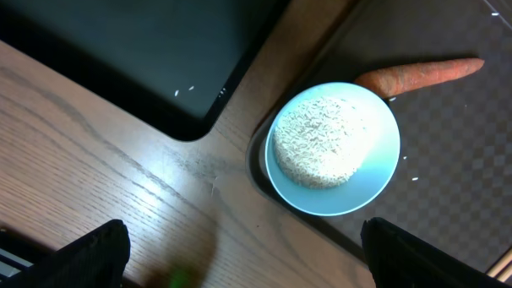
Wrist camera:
- During a right-to-left gripper sweep in the camera's view, is the light-blue cup at <332, 202> reached before or after the gripper's present spot?
= before
- Where should a robot be, right or left of the black tray at <413, 23>, to push it away from the side edge of the picture it's nearest?
= right
